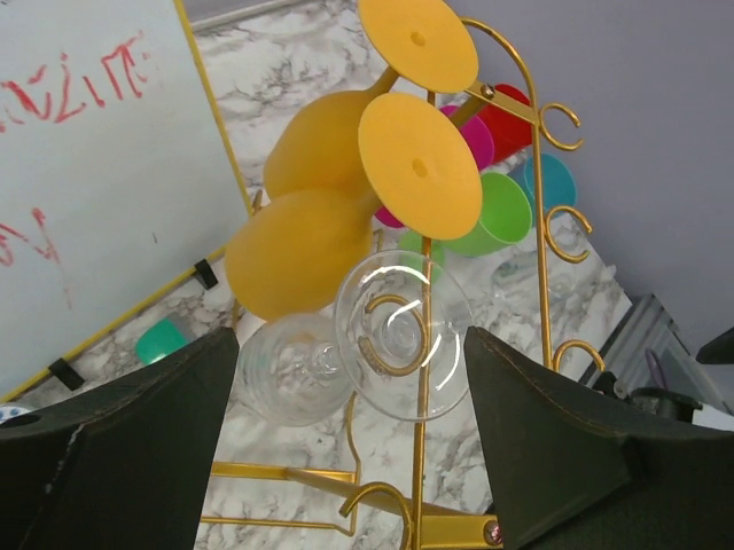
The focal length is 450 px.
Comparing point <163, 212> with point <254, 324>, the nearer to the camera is point <163, 212>.
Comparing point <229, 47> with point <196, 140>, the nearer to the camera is point <196, 140>.
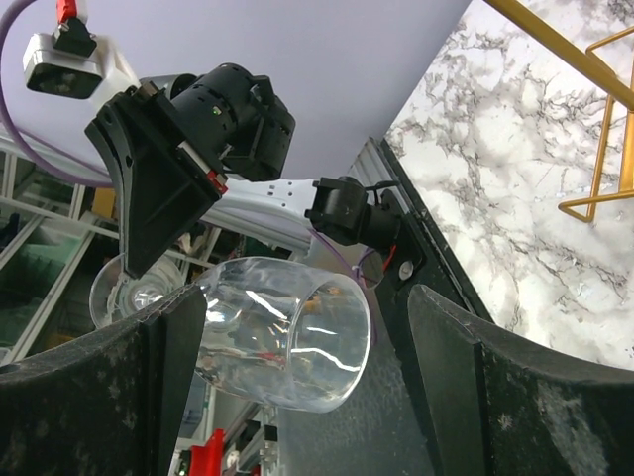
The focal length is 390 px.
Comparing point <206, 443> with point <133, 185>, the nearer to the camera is point <133, 185>.
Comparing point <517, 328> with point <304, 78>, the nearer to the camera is point <517, 328>.
